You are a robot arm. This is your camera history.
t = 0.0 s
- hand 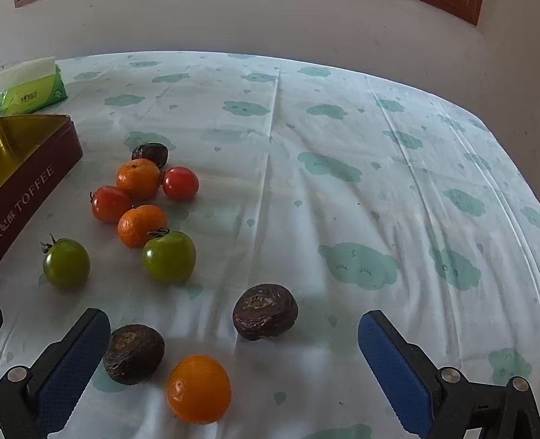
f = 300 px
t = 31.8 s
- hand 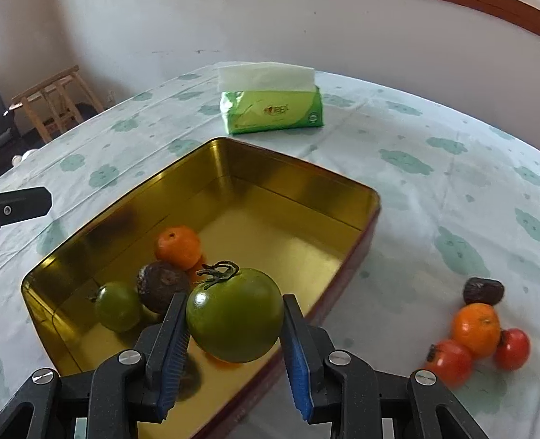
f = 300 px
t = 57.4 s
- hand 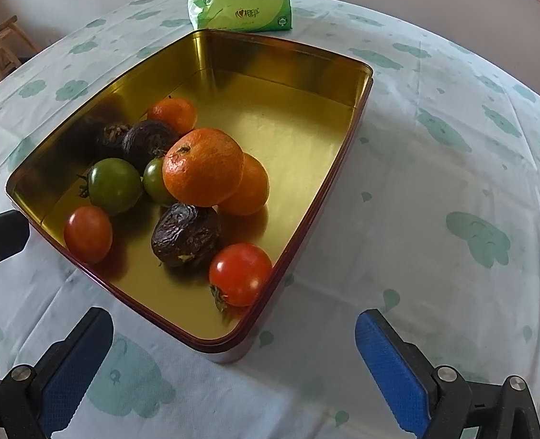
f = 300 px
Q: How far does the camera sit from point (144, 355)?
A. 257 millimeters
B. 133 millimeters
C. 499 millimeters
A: B.
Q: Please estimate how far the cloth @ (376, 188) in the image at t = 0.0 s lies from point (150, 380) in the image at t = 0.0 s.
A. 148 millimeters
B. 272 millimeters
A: B.
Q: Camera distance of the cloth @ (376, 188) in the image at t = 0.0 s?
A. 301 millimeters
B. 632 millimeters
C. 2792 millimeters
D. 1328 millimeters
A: A.
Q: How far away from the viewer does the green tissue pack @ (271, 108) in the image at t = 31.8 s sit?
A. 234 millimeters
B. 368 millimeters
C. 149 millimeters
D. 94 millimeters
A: B.
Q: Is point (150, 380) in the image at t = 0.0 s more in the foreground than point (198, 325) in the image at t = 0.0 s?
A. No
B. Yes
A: B.
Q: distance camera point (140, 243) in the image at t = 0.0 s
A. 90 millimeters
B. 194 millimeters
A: B.
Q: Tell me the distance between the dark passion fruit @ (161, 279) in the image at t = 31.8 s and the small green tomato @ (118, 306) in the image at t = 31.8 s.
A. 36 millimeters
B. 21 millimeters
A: A.
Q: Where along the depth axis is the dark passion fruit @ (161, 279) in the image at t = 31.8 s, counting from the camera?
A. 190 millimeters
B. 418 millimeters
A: A.
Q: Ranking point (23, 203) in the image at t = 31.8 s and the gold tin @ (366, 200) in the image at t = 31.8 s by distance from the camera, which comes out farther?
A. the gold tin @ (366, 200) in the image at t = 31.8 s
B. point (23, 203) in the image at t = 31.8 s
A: A.
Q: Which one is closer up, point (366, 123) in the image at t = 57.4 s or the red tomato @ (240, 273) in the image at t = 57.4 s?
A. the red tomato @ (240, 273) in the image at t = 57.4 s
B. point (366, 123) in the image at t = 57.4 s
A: A.
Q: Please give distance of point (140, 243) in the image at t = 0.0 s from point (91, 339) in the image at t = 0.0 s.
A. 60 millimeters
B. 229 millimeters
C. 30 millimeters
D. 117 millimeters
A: D.
